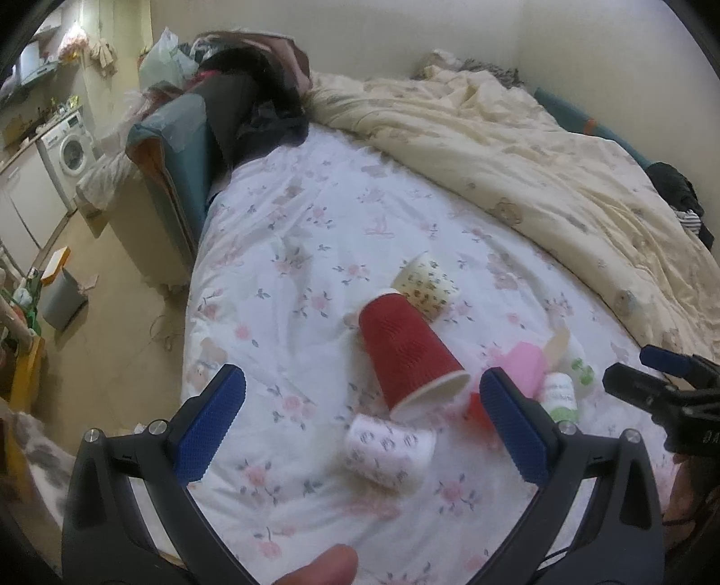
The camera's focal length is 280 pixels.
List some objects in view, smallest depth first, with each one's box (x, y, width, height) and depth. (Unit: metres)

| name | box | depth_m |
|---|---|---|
| white patterned paper cup | [342, 414, 94, 79] | 0.192 |
| red paper cup | [359, 290, 111, 133] | 0.225 |
| green and white cup | [537, 373, 41, 50] | 0.232 |
| white patterned paper cup | [392, 252, 67, 69] | 0.324 |

